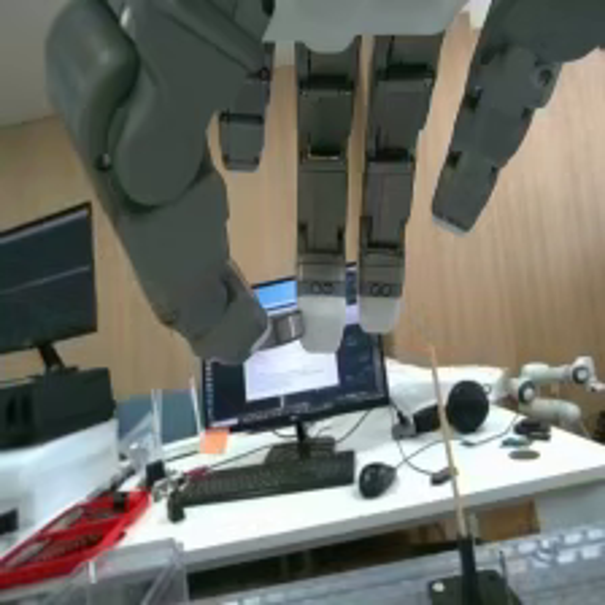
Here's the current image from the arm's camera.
Prompt: The white desk near column 271, row 522 — depth? Give it in inches. Leave out the unit.
Response: 27.7

Prompt: Tell me the distance between the camera and the keyboard near column 266, row 479. Give it in inches. Leave out the unit.
Response: 34.2

Prompt: Going by depth from the camera, is the mouse near column 376, row 479 the nearer one relative to the monitor near column 355, row 379?
Response: yes

Prompt: the depth at the spot at pixel column 455, row 476? Give it in inches. Leave out the unit.
Response: 13.3

Prompt: does the camera sit more than 32 inches from the spot at pixel column 506, row 374
Response: yes

Prompt: Quick one: depth of the spot at pixel column 158, row 333? Give it in inches. Leave out the unit.
Response: 105.9

